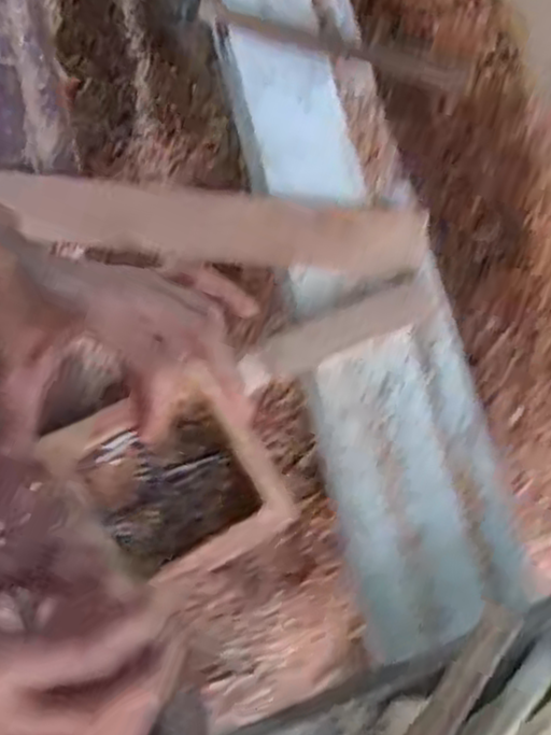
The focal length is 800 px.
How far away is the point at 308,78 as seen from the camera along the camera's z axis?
752 mm

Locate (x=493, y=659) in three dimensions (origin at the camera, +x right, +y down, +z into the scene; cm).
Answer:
(14.8, 19.6, 57.8)

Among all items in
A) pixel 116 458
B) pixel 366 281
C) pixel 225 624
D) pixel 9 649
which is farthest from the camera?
pixel 225 624

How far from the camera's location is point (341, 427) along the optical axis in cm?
68.6

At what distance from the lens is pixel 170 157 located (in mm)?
1134

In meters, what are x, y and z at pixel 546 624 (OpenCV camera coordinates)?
(0.194, 0.182, 0.610)

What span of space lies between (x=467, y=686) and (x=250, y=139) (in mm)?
495

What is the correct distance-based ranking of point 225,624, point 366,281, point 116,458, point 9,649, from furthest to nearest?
1. point 225,624
2. point 366,281
3. point 116,458
4. point 9,649

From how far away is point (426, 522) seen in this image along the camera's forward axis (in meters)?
0.682

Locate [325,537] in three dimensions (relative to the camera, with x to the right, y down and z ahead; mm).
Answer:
(64, 220, 1094)

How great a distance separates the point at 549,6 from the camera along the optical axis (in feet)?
2.897

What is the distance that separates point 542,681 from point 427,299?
0.312 metres

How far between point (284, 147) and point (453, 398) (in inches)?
10.88

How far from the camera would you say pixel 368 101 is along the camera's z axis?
0.776 meters

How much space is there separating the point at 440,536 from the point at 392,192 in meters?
0.310

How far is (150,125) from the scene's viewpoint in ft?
3.809

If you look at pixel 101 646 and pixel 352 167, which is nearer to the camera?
pixel 101 646

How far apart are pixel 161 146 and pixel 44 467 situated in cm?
82.3

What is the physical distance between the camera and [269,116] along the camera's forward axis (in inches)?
29.33

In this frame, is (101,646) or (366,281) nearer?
(101,646)

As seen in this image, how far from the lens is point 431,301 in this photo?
72.4 centimetres

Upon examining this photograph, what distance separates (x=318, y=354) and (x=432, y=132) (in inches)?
25.16

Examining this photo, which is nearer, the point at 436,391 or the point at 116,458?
the point at 116,458
